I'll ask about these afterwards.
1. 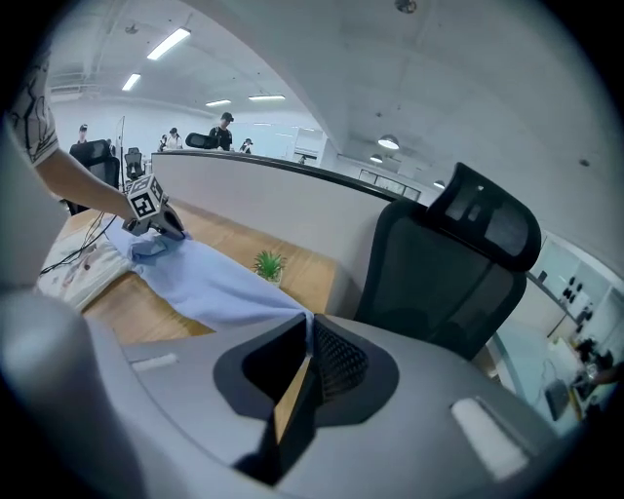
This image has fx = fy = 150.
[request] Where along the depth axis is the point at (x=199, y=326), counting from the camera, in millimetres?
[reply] Roughly 191 mm from the viewpoint.
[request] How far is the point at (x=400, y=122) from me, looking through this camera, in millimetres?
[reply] Depth: 3057 mm.
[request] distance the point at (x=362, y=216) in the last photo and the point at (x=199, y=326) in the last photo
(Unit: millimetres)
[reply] Looks like 456 mm.
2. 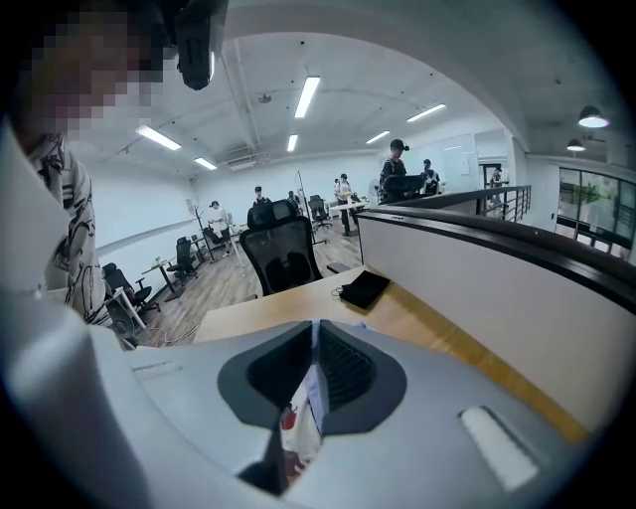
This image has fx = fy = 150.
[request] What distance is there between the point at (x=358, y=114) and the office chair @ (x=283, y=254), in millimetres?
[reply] 5316 mm or so.
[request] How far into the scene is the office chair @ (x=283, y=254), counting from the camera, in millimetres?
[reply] 1070 mm.
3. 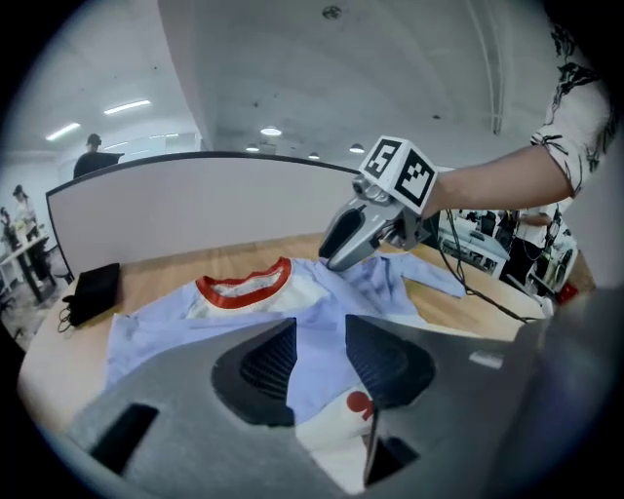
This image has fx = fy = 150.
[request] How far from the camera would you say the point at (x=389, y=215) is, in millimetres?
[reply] The depth is 161 mm.
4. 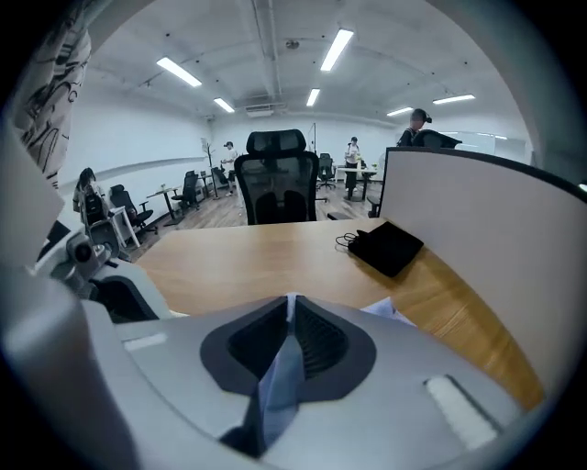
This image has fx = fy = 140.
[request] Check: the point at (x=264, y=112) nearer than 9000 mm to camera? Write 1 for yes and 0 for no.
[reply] 1
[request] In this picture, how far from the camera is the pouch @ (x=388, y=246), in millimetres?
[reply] It's 258 mm away.
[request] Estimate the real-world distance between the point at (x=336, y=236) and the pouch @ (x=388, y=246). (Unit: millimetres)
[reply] It comes to 132 mm.
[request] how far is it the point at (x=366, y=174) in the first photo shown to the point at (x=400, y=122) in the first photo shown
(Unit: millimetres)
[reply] They're about 2723 mm apart.
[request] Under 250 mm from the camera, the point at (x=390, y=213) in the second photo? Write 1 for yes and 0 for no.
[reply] 0
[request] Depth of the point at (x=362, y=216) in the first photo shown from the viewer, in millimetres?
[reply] 414 mm or so.
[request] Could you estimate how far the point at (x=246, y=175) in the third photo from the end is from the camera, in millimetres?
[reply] Around 4934 mm.
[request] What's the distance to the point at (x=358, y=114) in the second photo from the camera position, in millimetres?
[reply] Close to 3777 mm.
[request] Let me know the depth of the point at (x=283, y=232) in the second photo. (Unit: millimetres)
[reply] I'd estimate 1069 mm.
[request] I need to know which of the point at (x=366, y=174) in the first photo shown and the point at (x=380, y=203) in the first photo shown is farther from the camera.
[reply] The point at (x=366, y=174) in the first photo shown sits farther back.
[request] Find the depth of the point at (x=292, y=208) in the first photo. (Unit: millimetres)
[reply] Somewhere near 463 mm.
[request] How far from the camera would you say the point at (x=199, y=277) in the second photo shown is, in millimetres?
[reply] It's about 3156 mm away.
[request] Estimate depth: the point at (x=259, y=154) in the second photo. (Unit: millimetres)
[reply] It's roughly 4642 mm from the lens.
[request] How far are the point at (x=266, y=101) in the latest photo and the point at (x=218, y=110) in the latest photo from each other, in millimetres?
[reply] roughly 1844 mm
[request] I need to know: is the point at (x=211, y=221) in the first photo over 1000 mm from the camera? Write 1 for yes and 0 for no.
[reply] 0
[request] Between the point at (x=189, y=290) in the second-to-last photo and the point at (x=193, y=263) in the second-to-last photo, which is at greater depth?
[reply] The point at (x=193, y=263) in the second-to-last photo, I'd say.
